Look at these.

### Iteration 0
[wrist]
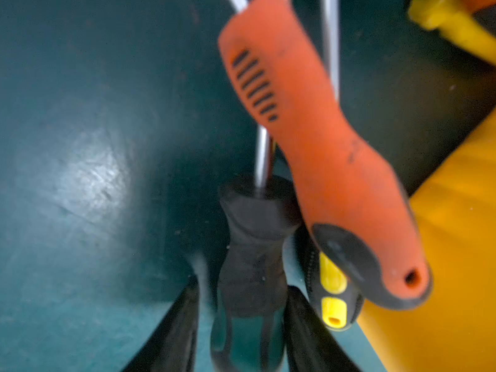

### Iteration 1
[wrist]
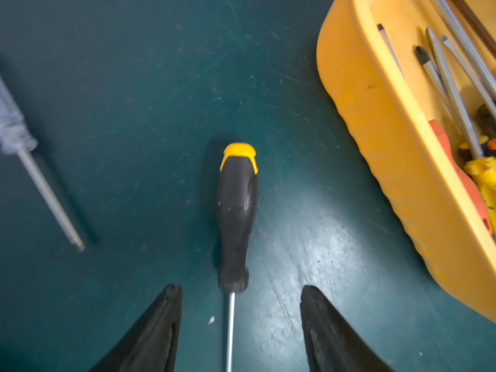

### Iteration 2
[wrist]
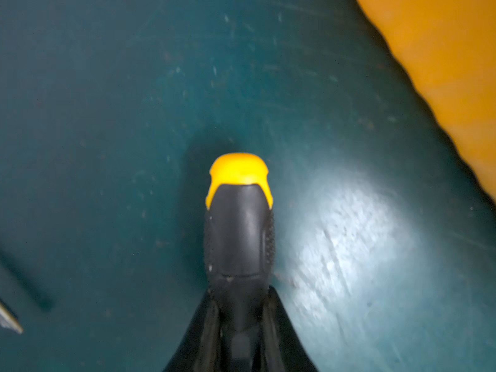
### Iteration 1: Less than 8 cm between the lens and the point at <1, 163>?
No

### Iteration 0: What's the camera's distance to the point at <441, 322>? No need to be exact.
It's about 7 cm away.

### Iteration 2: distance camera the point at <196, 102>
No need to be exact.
It's roughly 9 cm from the lens.

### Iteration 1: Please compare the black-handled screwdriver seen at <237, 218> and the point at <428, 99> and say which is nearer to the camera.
The black-handled screwdriver seen at <237, 218>, by the look of it.

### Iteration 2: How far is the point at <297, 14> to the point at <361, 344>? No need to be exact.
About 14 cm, straight-line.

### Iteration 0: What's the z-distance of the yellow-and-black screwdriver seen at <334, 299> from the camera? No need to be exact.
It's about 9 cm away.

